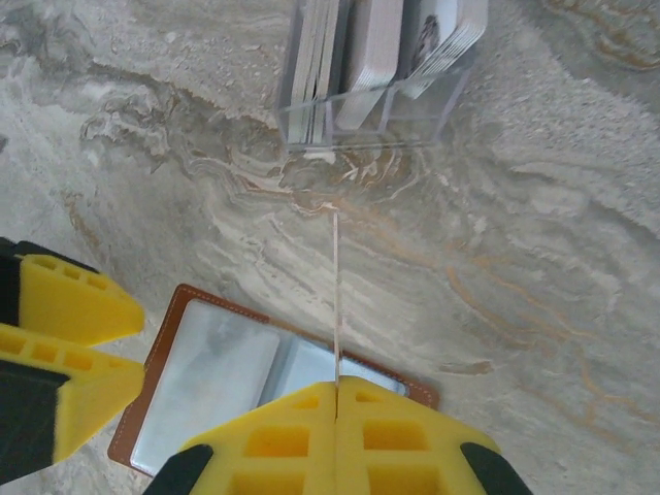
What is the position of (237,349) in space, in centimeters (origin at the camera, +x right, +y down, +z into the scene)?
(-5.1, 5.5, 22.0)

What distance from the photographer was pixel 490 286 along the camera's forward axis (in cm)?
19.7

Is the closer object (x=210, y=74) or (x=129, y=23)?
(x=210, y=74)

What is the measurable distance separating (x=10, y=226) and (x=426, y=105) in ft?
1.177

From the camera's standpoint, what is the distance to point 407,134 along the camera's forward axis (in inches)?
8.37

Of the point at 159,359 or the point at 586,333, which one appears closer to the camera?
the point at 586,333

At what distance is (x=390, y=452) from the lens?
0.202ft

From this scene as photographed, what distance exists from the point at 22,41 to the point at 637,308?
0.548 meters

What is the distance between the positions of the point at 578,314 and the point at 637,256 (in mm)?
36

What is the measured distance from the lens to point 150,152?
30.1 cm

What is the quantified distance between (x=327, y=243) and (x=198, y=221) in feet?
0.316

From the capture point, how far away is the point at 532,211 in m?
0.198

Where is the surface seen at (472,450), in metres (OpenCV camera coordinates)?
(0.022, 0.031, 0.061)

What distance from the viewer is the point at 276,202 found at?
25.2 cm

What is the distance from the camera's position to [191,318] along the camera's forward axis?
227mm

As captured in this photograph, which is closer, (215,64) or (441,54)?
(441,54)

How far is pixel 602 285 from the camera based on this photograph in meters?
0.180
